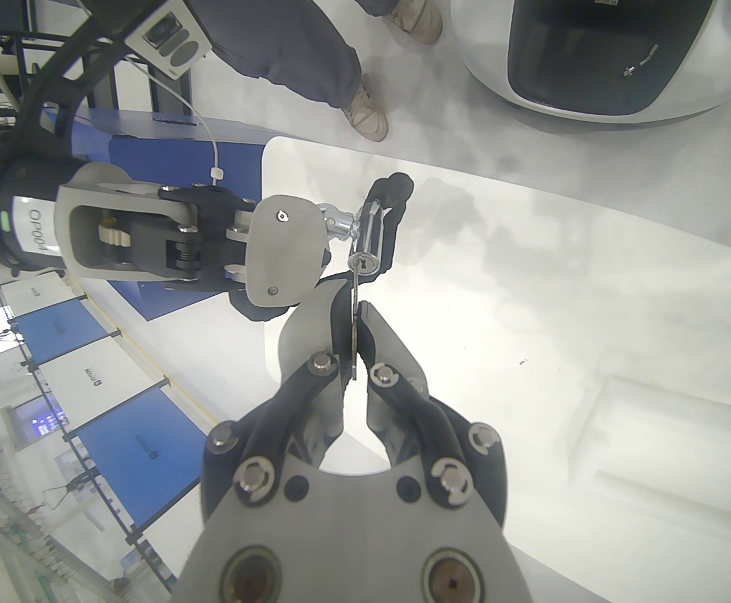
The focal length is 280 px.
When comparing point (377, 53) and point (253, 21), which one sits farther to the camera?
point (377, 53)

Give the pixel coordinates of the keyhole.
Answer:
[362,262]

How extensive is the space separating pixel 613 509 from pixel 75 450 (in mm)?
4406

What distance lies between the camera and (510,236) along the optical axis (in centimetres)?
32.2

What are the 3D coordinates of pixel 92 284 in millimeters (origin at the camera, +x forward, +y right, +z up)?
(4024, -4069, 272)

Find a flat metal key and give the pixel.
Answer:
(355,288)

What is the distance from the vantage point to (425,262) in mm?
394

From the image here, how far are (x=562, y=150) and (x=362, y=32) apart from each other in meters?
0.756

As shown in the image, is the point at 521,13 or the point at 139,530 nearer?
the point at 521,13

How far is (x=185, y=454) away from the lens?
2.828 meters

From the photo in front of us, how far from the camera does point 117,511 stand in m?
2.381

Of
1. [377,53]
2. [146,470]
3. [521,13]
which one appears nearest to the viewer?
[521,13]

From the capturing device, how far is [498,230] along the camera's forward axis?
0.328m

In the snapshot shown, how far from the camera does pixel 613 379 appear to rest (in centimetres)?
30.2

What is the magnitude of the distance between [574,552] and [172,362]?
388.3 cm

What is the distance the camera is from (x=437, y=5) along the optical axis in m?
0.713

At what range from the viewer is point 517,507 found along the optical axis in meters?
0.455

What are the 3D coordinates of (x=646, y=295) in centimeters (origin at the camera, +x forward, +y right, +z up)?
(26.6, 30.6, 0.6)

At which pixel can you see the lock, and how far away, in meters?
(368, 234), 0.160 meters
